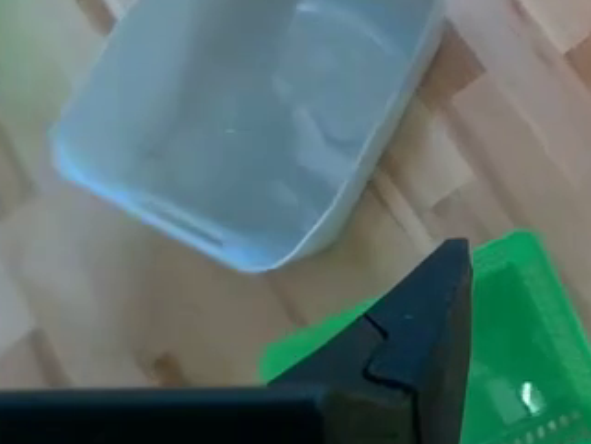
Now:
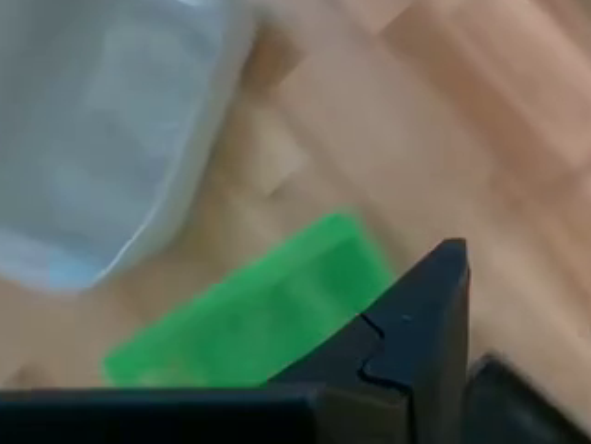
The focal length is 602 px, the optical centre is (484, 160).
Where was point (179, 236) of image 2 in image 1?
[337, 238]
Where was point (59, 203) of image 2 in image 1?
[227, 188]
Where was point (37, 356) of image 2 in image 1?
[182, 341]
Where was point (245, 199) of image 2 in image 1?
[408, 209]
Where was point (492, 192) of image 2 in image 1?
out of view
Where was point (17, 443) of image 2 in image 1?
on the gripper
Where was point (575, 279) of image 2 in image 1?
out of view
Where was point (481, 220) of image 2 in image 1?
out of view
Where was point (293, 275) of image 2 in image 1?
hidden
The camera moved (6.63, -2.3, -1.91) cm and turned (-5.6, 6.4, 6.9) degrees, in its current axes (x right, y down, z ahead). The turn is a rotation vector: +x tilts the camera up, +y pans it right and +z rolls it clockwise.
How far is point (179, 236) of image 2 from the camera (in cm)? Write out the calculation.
Match in image 1: (337, 238)
Lens distortion: small
With the camera's turn undone = (337, 238) rotated by (5.6, -6.4, -6.9) degrees = (273, 202)
Parallax in x = 273 - 179 = 94 px
Pixels from centre = 273 - 484 = -211 px
Depth = (focal length · move right - pixels from centre · move ahead) / parallax = (602 · 6.63 - (-211) · (-1.91)) / 94 = (3991.26 - 403.01) / 94 = 3588.25 / 94 = 38.2 cm
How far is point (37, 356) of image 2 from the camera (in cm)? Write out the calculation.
Match in image 1: (182, 341)
Lens distortion: too large to triangulate
Depth by eye ≈ 36.1 cm
